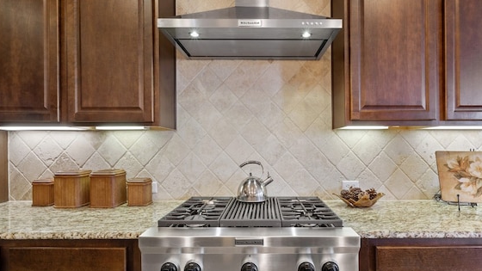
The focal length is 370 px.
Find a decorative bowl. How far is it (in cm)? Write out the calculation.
Location: (361, 200)
Edges: (342, 200), (384, 194)
Apparent size = sqrt((384 - 342)^2 + (200 - 194)^2) = 42 px
Physical size: about 22.6 cm
Depth = focal length * physical size / apparent size = 370 * 22.6 / 42 = 199.1 cm
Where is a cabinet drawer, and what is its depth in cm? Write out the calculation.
Location: (67, 262)
Edges: (9, 261), (126, 262)
Apparent size = sqrt((126 - 9)^2 + (262 - 261)^2) = 117 px
Physical size: about 49.2 cm
Depth = focal length * physical size / apparent size = 370 * 49.2 / 117 = 155.6 cm
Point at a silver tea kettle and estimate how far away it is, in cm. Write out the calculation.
Location: (253, 187)
Edges: (250, 202), (259, 162)
Apparent size = sqrt((259 - 250)^2 + (202 - 162)^2) = 41 px
Physical size: about 22.6 cm
Depth = focal length * physical size / apparent size = 370 * 22.6 / 41 = 204.0 cm
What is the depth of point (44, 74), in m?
1.87
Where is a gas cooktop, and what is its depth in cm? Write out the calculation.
Location: (251, 213)
Edges: (158, 220), (334, 213)
Apparent size = sqrt((334 - 158)^2 + (220 - 213)^2) = 176 px
Physical size: about 84.8 cm
Depth = focal length * physical size / apparent size = 370 * 84.8 / 176 = 178.3 cm
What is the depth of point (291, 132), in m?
2.25
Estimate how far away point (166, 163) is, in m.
2.27
